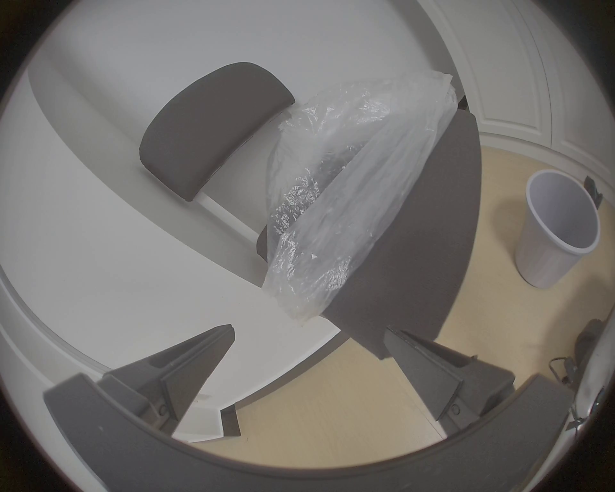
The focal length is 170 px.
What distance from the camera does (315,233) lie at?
13.9 centimetres

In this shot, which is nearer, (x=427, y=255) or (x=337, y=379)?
(x=427, y=255)

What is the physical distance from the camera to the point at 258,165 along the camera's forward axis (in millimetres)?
442

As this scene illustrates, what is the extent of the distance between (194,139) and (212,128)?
45 mm

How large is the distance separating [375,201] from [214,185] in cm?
44.7

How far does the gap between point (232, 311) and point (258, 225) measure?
0.952ft

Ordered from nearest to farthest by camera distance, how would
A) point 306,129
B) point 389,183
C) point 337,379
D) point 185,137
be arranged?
point 389,183, point 306,129, point 185,137, point 337,379

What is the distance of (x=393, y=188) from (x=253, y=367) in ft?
1.911

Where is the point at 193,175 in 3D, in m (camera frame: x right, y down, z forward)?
(-0.232, -0.144, 0.279)

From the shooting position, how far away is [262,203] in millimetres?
495

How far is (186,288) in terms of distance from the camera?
0.249 m

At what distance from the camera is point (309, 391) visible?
1.614 feet

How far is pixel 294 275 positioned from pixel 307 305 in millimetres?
28

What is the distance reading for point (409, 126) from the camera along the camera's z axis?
0.473 feet

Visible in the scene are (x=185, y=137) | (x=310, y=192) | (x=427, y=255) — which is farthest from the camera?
(x=185, y=137)

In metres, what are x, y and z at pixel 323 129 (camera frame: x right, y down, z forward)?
(0.023, -0.173, 0.213)

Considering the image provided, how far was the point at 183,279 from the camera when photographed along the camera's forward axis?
24.0 centimetres

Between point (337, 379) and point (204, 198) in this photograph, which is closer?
point (204, 198)

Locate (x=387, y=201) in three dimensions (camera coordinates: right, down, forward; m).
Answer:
(0.072, -0.041, 0.137)

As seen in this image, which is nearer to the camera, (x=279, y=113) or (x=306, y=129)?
(x=306, y=129)

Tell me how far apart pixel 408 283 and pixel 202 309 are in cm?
34.1

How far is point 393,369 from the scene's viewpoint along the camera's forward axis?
0.384m

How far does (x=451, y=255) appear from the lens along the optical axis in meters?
0.105
